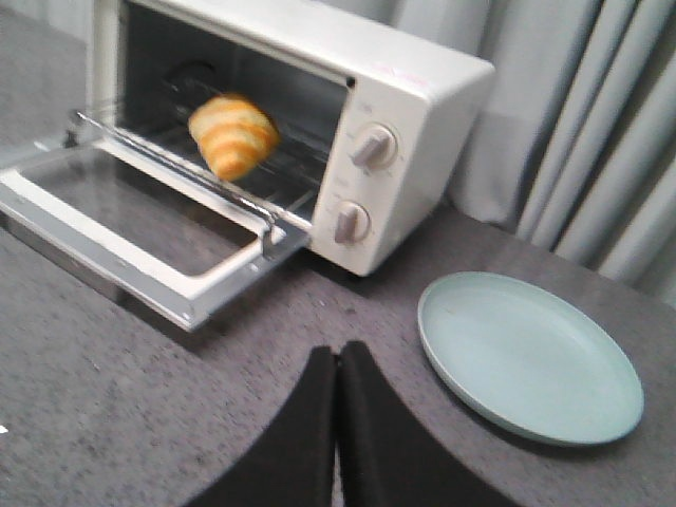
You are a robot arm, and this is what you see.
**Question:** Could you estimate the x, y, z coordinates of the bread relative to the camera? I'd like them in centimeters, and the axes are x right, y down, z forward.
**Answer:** (-9.6, -9.6, 47.0)

